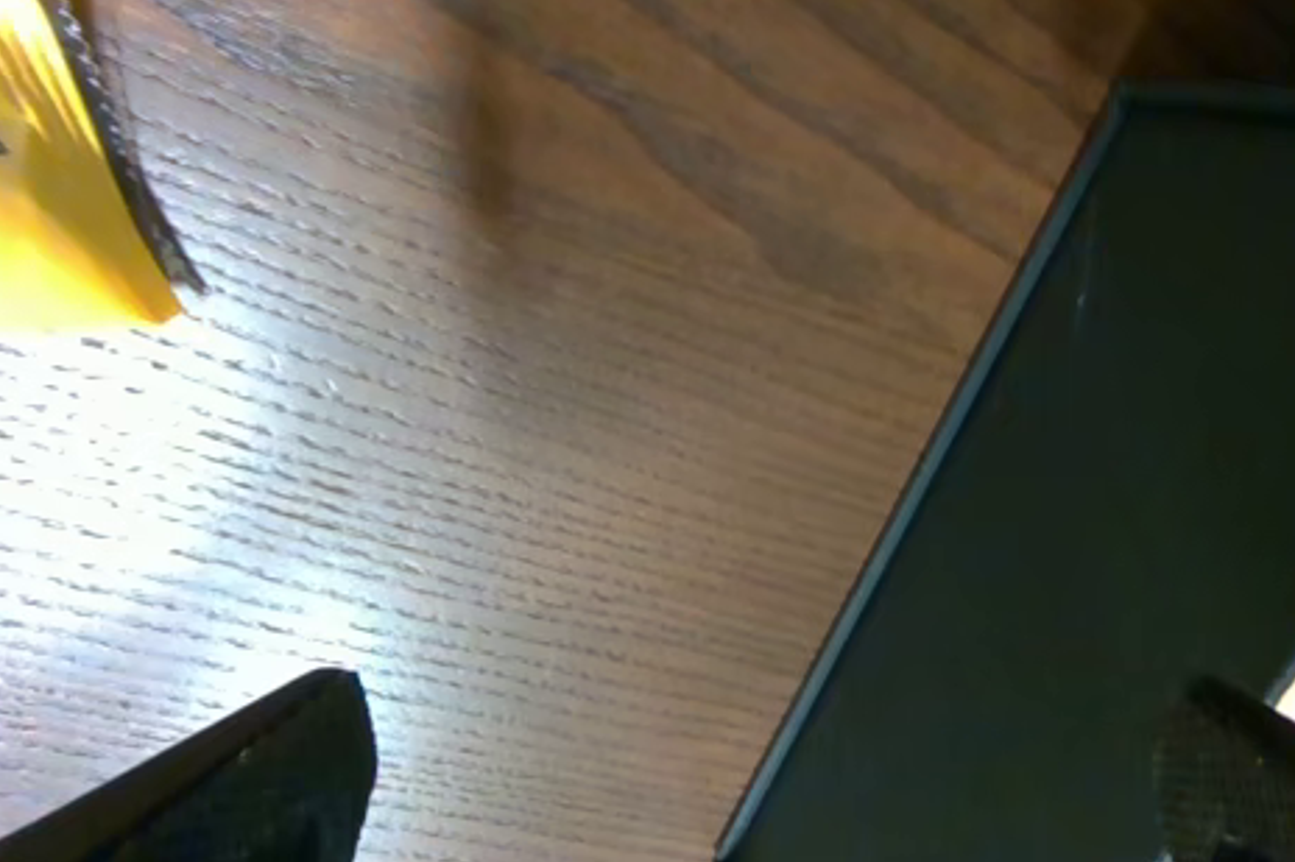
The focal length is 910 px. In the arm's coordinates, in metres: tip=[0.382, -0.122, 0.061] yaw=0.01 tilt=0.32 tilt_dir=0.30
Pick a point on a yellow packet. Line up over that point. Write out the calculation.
Yellow packet: at (15, 241)
Spot straight below the gripper: (629, 449)
Error right in the image ≈ -0.077 m
Error up in the image ≈ 0.044 m
Image right, in the arm's axes = (cos(yaw), sin(yaw)) = (cos(0.01), sin(0.01)) = (1.000, 0.010)
Image up, in the arm's axes = (-sin(yaw), cos(yaw)) = (-0.010, 1.000)
Move = error right × image right + error up × image up = -0.077 × (1.000, 0.010) + 0.044 × (-0.010, 1.000) = (-0.077, 0.043) m
Target = tip + move = (0.382, -0.122) + (-0.077, 0.043) = (0.305, -0.079) m
Distance to move = √((-0.077)² + 0.043²) = 0.088 m
Lined up already (within 0.02 m)? 0.088 ≥ 0.02, so no
